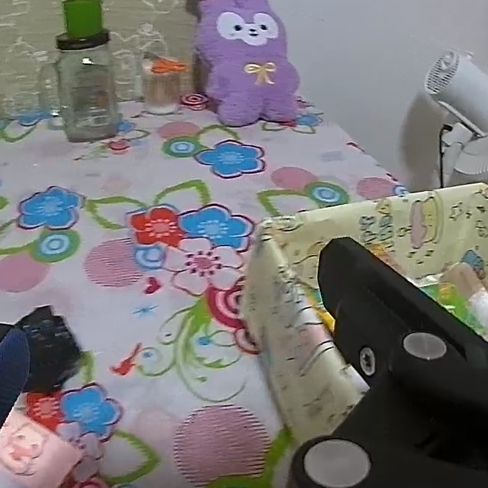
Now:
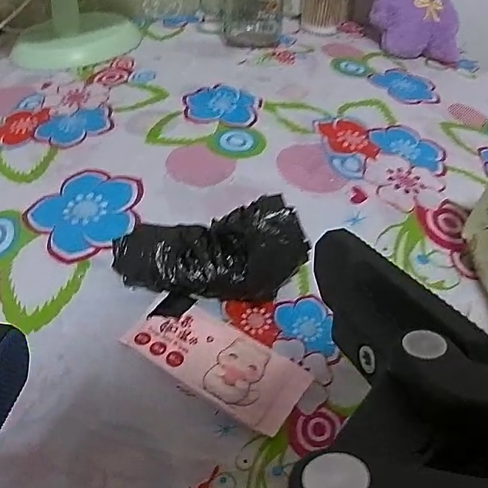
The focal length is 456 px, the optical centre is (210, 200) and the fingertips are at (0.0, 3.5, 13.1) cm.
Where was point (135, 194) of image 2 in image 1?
out of view
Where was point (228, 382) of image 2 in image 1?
[16, 458]
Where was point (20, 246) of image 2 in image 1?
out of view
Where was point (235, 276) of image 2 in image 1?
[27, 373]
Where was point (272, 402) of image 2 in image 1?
[48, 474]
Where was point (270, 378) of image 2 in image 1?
[47, 454]
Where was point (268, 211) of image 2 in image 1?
[37, 322]
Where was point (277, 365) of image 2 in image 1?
[53, 444]
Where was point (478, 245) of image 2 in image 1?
[250, 324]
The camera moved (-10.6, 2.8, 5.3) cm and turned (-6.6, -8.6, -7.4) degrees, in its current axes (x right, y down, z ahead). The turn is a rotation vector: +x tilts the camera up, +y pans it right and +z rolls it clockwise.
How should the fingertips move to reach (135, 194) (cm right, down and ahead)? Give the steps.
Match in image 1: out of view, so can't triangulate
Depth ≈ 32.3 cm
Right of the camera = (x − centre x) × depth ÷ focal length = (135 − 210) × 32.3 ÷ 456 = -5.3 cm
Down from the camera = (y − centre y) × depth ÷ focal length = (194 − 200) × 32.3 ÷ 456 = -0.4 cm
From the fingertips = (right, down, depth) − fingertips = (-5.3, -0.4, 32.3) − (0.0, 3.5, 13.1) = (-5.3, -3.9, 19.2) cm
Between the fingers? no
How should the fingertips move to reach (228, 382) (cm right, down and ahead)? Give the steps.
Match in image 1: (16, 458)
Lens distortion: too large to triangulate
Depth ≈ 20.1 cm
Right of the camera ≈ 0.8 cm
Down from the camera ≈ 8.5 cm
From the fingertips = (right, down, depth) − fingertips = (0.8, 8.5, 20.1) − (0.0, 3.5, 13.1) = (0.8, 5.0, 7.0) cm
Between the fingers? no
